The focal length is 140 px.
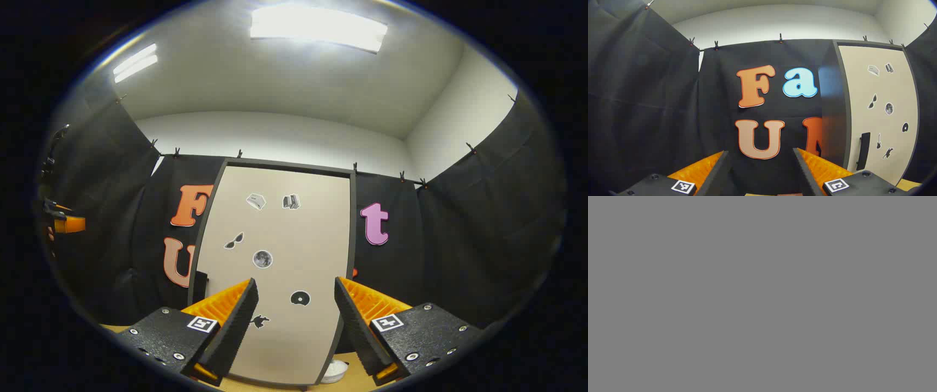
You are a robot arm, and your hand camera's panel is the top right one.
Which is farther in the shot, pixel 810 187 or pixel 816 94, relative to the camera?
pixel 816 94

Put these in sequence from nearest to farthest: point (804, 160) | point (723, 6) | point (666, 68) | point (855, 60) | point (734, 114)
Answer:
point (804, 160)
point (855, 60)
point (666, 68)
point (734, 114)
point (723, 6)

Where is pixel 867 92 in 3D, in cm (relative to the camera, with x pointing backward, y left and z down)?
(-36.3, -35.8, -1.5)

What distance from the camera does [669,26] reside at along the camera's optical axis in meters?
0.62

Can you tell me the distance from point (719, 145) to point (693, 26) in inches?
85.36

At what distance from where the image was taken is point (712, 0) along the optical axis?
152.5cm

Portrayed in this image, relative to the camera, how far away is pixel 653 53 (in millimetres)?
537

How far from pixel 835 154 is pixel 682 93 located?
0.93 meters

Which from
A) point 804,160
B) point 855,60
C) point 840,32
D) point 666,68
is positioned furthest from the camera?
point 840,32

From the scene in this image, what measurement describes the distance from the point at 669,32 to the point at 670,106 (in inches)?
22.00

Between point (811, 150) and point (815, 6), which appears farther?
point (815, 6)

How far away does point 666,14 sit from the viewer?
1547 mm

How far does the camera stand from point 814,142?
727 millimetres

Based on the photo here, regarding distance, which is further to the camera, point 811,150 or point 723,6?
point 723,6

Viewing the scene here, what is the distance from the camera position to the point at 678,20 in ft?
6.11

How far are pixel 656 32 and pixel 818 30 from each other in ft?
5.95

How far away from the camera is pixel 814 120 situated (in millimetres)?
754

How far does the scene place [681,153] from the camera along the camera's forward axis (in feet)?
2.21

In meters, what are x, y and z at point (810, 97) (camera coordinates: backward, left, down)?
(-0.812, -0.299, 0.002)

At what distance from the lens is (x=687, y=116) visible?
81.6 centimetres

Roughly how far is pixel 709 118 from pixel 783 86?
0.58 meters

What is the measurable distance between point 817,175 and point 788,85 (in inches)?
31.70

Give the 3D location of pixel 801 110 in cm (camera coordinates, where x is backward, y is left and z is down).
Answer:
(-80.3, -23.7, 8.9)
